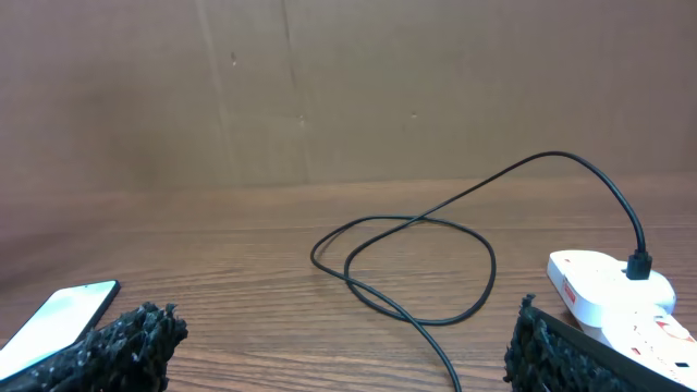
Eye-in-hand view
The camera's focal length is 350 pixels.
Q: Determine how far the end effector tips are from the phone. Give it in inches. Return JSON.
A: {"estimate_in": 16.4}
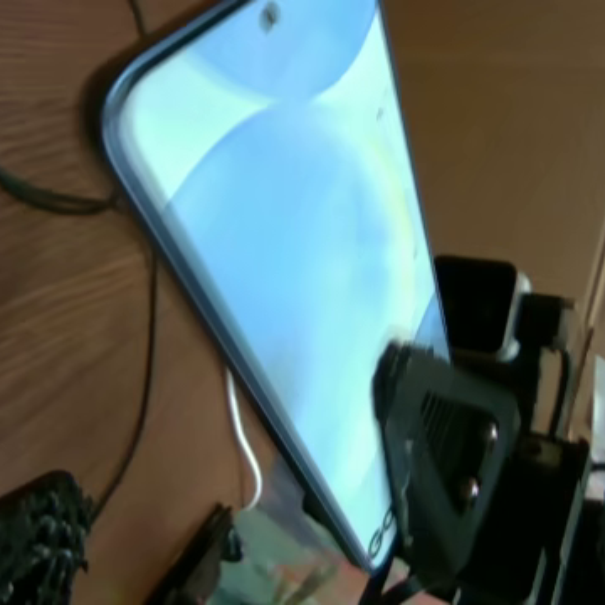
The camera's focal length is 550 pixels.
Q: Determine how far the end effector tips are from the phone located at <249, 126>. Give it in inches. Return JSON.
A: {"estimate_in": 2.5}
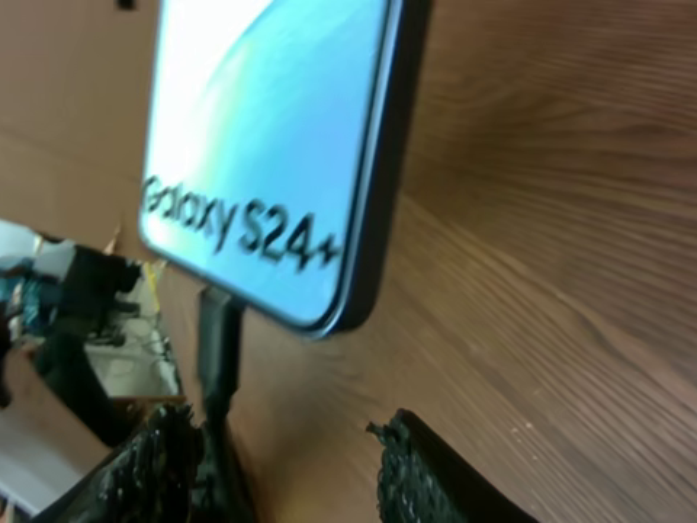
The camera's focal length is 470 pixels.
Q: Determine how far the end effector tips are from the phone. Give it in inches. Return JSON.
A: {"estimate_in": 2.7}
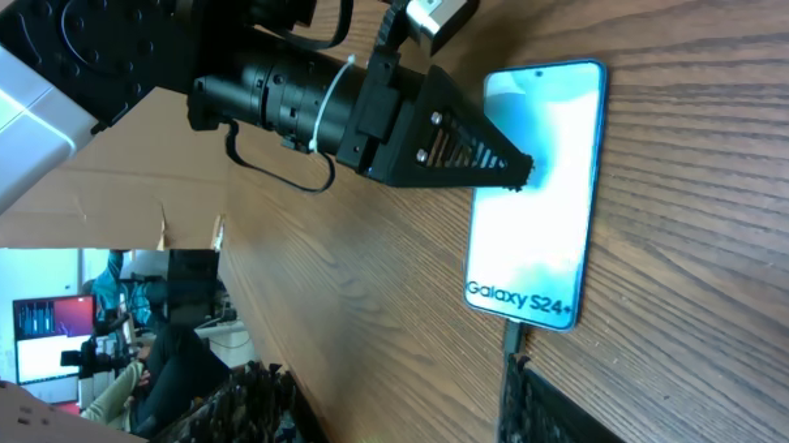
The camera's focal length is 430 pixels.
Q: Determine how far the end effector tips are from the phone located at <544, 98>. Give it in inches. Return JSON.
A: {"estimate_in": 8.8}
